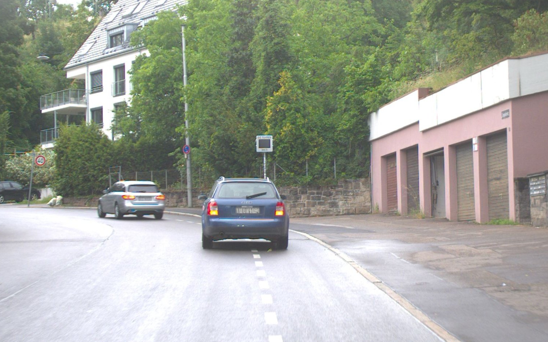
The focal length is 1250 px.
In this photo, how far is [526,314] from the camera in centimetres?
1288

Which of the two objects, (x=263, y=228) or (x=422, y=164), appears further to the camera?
(x=422, y=164)

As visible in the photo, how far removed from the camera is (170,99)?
6797 centimetres

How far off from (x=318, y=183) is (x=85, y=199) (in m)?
25.6

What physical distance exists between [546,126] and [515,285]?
55.5 ft

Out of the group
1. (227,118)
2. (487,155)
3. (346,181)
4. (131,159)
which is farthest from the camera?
(131,159)

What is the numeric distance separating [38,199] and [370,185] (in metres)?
34.3

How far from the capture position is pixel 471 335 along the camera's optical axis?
11.3 m

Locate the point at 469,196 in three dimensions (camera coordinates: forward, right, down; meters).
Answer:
(37.71, 5.91, 0.77)

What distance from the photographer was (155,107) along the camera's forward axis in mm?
66687

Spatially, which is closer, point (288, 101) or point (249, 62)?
point (288, 101)

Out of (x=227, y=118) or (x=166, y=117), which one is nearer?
(x=227, y=118)

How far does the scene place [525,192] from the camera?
32.0 meters

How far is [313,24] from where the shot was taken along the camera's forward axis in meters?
57.1

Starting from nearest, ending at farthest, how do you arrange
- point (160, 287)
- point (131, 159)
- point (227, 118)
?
point (160, 287)
point (227, 118)
point (131, 159)

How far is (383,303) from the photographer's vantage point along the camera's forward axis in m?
14.3

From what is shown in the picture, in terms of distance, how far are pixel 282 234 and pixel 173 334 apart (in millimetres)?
12527

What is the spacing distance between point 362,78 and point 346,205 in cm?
491

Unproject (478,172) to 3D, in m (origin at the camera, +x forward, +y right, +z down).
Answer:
(36.67, 6.01, 0.05)

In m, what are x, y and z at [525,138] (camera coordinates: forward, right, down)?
(32.03, 6.44, -0.82)

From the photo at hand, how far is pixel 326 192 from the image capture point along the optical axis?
48.5 metres

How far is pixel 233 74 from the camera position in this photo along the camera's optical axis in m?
55.3

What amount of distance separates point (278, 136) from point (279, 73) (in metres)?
3.24
